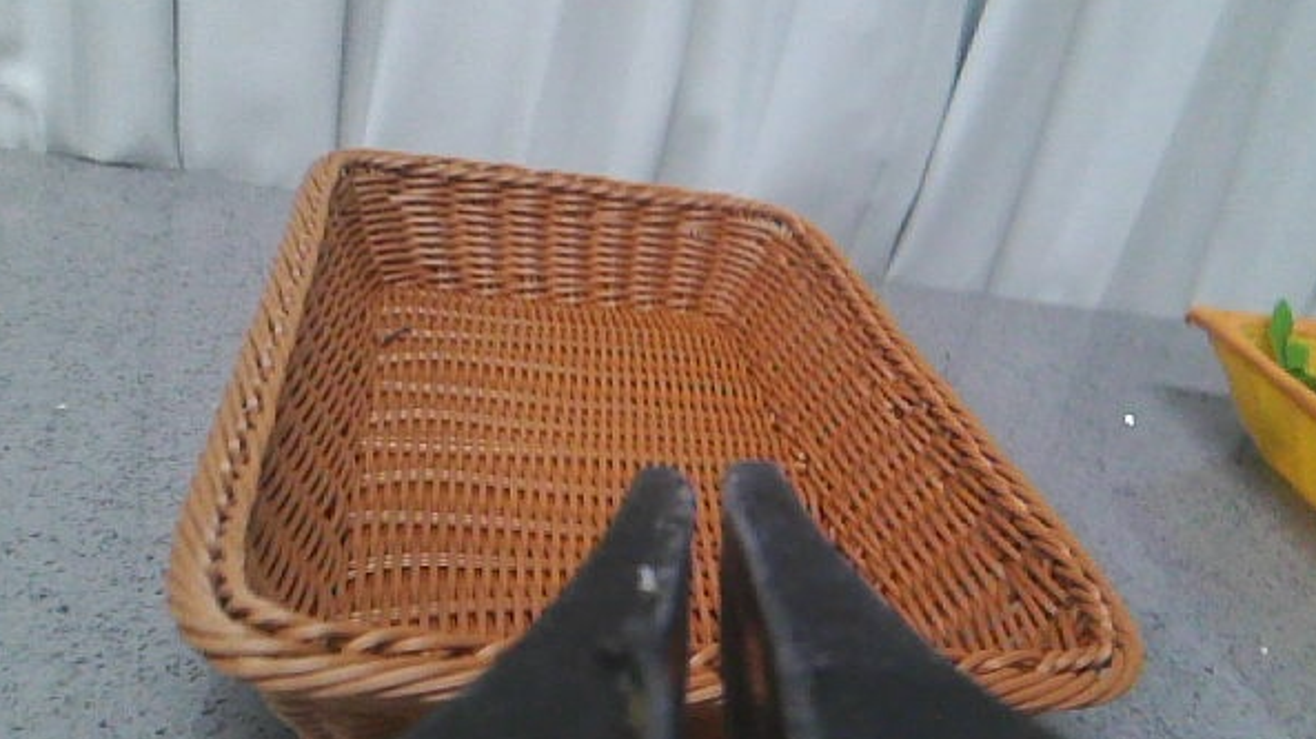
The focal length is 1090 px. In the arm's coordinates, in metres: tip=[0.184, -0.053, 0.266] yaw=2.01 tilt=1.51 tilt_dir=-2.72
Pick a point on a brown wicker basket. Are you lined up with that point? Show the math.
Brown wicker basket: at (484, 340)
Spot straight below the gripper: (701, 595)
Offset right in the image ≈ -0.049 m
Offset up in the image ≈ 0.330 m
Image right, in the arm's axes = (cos(yaw), sin(yaw)) = (cos(2.01), sin(2.01)) = (-0.425, 0.905)
Image up, in the arm's axes = (-sin(yaw), cos(yaw)) = (-0.905, -0.425)
Move = offset right × image right + offset up × image up = -0.049 × (-0.425, 0.905) + 0.330 × (-0.905, -0.425) = (-0.278, -0.185) m
Goal = tip + move = (0.184, -0.053) + (-0.278, -0.185) = (-0.094, -0.238) m
Length of the move = √((-0.278)² + (-0.185)²) = 0.334 m
Lined up (within 0.02 m)? 0.334 ≥ 0.02, so no
